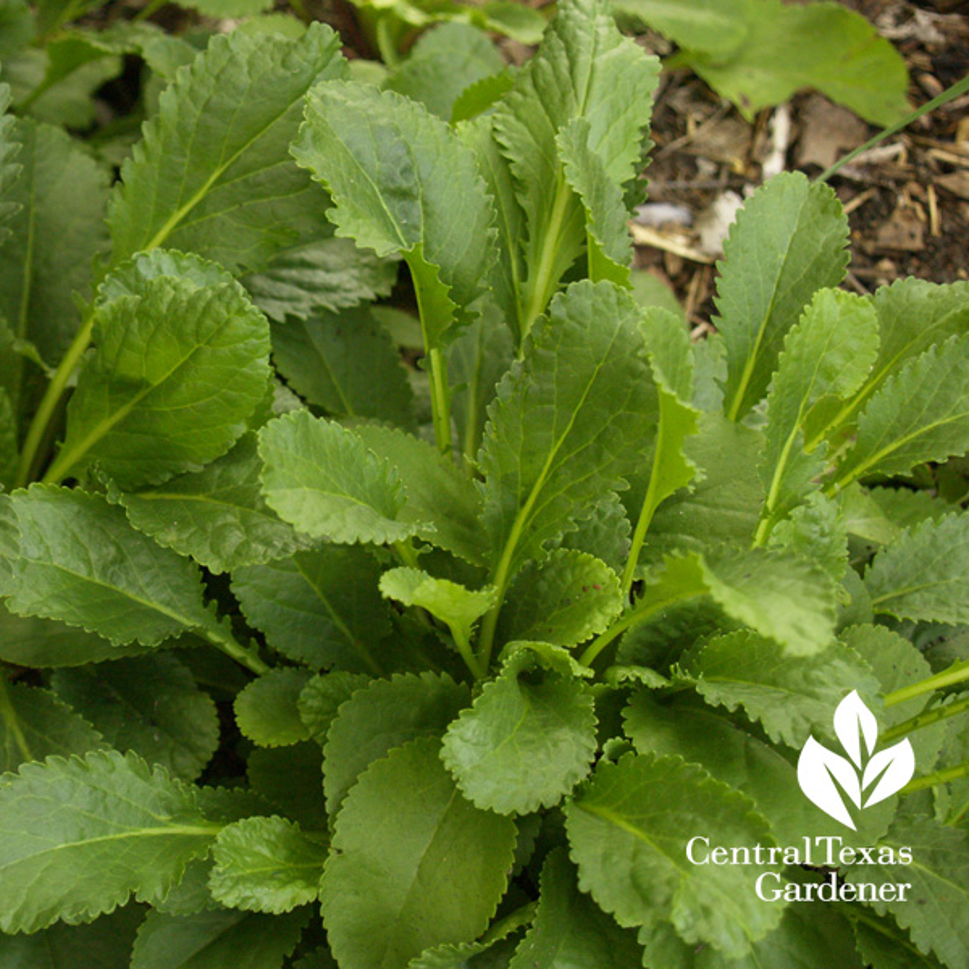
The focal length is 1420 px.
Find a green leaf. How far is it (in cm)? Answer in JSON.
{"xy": [564, 422], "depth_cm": 36.9}
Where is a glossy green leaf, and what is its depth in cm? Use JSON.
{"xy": [78, 838], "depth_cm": 36.3}
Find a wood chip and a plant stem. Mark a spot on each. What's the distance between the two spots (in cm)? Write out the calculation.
Wood chip: pixel (667, 244), depth: about 56.9 cm
Plant stem: pixel (52, 399), depth: about 45.2 cm
Offset in the image plane: about 23.4 cm
Depth offset = 56.9 - 45.2 = 11.7 cm
Distance = sqrt(offset in the image plane^2 + depth offset^2) = sqrt(23.4^2 + 11.7^2) = 26.2 cm
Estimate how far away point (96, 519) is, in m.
0.39
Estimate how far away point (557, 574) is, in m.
0.38
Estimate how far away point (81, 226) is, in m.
0.48
